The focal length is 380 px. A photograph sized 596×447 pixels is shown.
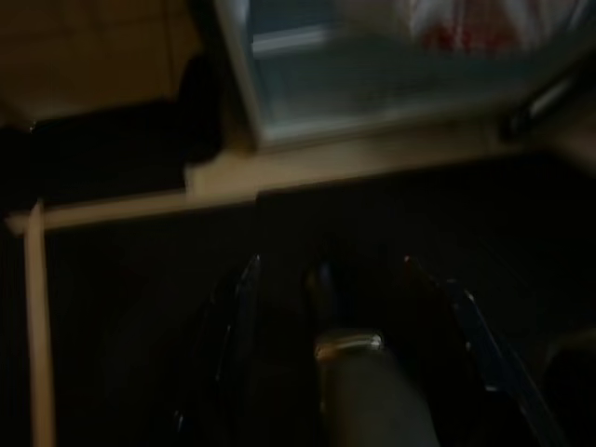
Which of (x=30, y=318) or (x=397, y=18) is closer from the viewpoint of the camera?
(x=397, y=18)

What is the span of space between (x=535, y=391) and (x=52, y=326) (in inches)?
31.31

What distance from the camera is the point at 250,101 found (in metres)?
0.51

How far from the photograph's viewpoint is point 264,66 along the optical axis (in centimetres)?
46.1

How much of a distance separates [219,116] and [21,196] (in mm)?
402

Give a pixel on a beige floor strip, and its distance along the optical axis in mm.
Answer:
(278, 173), 715 mm

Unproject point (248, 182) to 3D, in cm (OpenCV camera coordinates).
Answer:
(-10.1, -7.1, 71.1)

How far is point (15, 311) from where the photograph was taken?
67.3 centimetres

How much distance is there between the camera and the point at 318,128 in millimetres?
648

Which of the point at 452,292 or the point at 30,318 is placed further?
the point at 30,318

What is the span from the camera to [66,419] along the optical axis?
64.8cm

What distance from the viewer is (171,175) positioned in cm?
71.4

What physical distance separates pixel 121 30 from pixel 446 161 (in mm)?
719

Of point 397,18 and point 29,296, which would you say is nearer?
point 397,18

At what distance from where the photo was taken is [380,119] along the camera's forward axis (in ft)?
2.15

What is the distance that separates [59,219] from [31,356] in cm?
24.9

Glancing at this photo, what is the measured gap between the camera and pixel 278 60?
454 millimetres

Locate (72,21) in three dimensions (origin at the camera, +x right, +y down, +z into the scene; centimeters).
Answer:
(-48.8, -42.2, 79.2)
